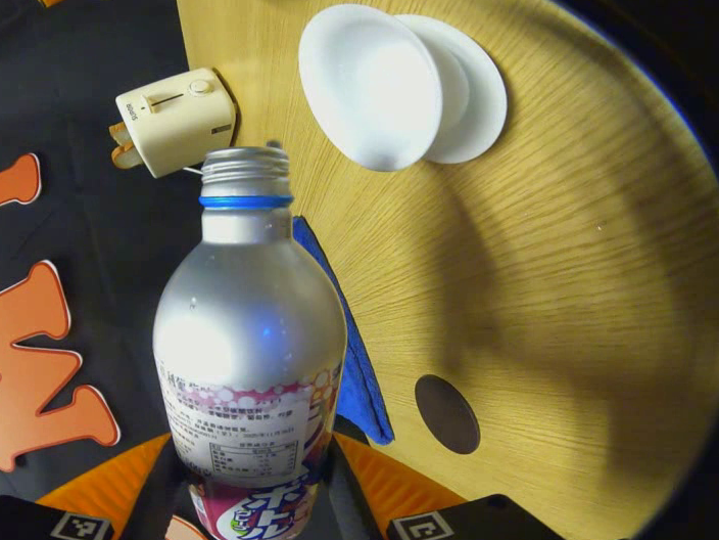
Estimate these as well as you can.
<question>Depth reading at the surface at column 42, row 423, in millimeters? No need to be exact. Number only.</question>
<answer>280</answer>
<question>How far would I have to move to get from the surface at column 152, row 183 to the surface at column 252, row 170 in a straight line, in millimeters? No need to be exact. Number only.</question>
<answer>492</answer>
<question>Camera distance of the surface at column 460, row 412, in millimeters? No need to be exact. Number only.</question>
<answer>254</answer>
<question>Kindly provide the distance between the surface at column 152, row 430 and the surface at column 460, row 412. [millimeters] No need to be exact. Number only.</question>
<answer>474</answer>
